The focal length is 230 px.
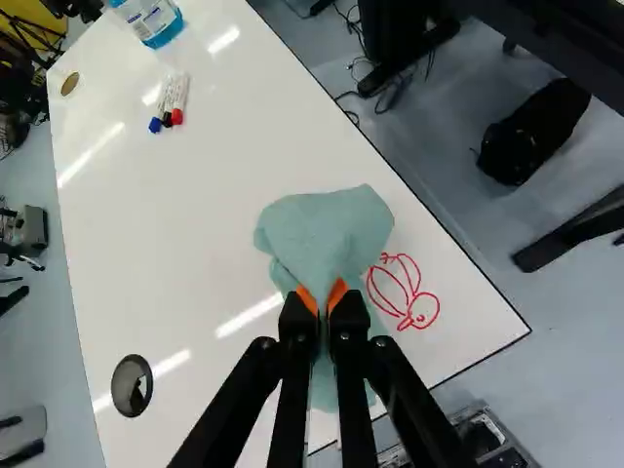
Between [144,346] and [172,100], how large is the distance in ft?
1.492

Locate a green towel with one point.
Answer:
[326,228]

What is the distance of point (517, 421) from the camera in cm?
78.9

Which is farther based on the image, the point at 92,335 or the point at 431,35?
the point at 431,35

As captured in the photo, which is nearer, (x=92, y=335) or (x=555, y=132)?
(x=92, y=335)

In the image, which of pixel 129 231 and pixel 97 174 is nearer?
pixel 129 231

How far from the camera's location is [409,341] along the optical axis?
10.31 inches

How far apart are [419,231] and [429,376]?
0.162 m

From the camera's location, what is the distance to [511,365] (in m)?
0.833

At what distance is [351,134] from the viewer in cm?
34.3

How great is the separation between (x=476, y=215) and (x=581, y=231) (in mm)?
321

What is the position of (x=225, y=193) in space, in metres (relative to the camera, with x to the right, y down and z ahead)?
(-0.157, -0.081, 0.385)

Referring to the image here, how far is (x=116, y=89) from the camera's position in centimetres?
55.0

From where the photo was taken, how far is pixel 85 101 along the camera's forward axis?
582mm

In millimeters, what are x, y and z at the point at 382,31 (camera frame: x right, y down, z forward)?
(294, -1006, 1095)

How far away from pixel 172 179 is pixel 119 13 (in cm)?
38.6

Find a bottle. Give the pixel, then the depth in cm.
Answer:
(149, 19), 47.9 cm

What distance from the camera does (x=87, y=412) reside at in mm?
1201

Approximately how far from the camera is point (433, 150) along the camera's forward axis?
109.3 centimetres
